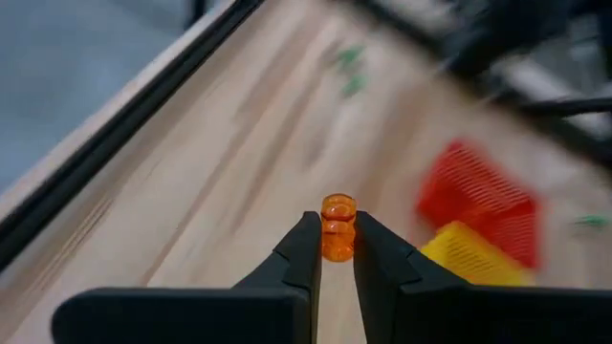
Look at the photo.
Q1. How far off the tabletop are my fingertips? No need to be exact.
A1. About 21 cm

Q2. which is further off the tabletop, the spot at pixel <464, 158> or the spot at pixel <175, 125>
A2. The spot at pixel <464, 158>

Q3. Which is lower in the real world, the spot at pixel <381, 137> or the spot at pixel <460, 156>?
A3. The spot at pixel <381, 137>

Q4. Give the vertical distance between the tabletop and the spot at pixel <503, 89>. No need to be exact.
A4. About 2 cm

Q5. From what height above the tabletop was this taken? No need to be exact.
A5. About 31 cm

